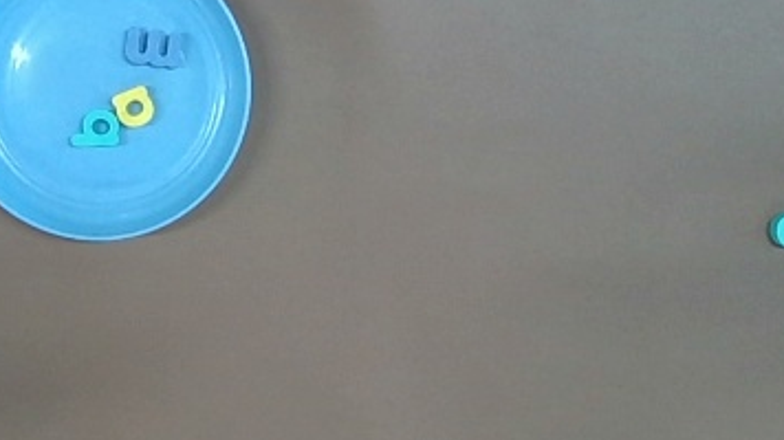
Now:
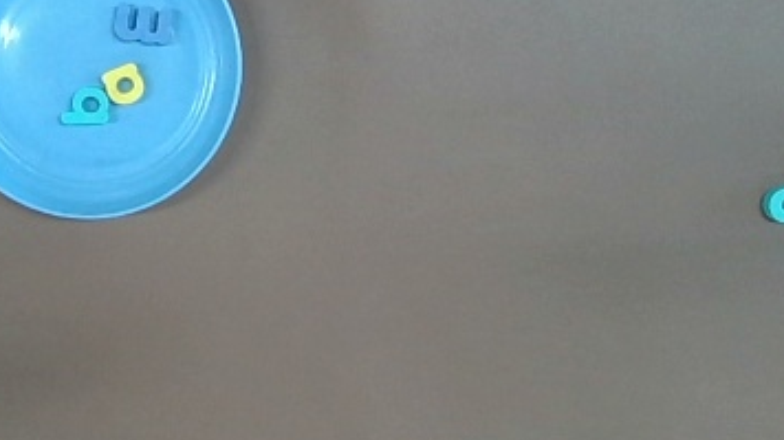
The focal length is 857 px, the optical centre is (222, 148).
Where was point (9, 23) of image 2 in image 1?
[21, 46]
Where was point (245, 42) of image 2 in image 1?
[254, 66]
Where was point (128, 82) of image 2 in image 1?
[138, 105]
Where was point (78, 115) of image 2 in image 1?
[88, 137]
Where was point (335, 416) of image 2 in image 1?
out of view
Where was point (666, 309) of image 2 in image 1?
[673, 334]
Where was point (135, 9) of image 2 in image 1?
[145, 33]
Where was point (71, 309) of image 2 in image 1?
[79, 330]
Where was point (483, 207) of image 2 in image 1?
[490, 231]
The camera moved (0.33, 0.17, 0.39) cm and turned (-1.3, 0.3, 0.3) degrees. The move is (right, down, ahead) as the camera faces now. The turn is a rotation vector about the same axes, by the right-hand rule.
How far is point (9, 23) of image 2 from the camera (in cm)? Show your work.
In image 1: (21, 46)
Lens distortion: small
With the camera's turn undone = (21, 46) rotated by (1.3, -0.3, -0.3) degrees = (15, 27)
Shift in x = 15 - 9 = 6 px, too small to triangulate
Estimated depth ~ 55.7 cm
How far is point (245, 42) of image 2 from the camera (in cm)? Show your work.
In image 1: (254, 66)
Lens distortion: small
With the camera's turn undone = (254, 66) rotated by (1.3, -0.3, -0.3) degrees = (249, 46)
Shift in x = 249 - 245 = 4 px, too small to triangulate
Estimated depth ~ 56.8 cm
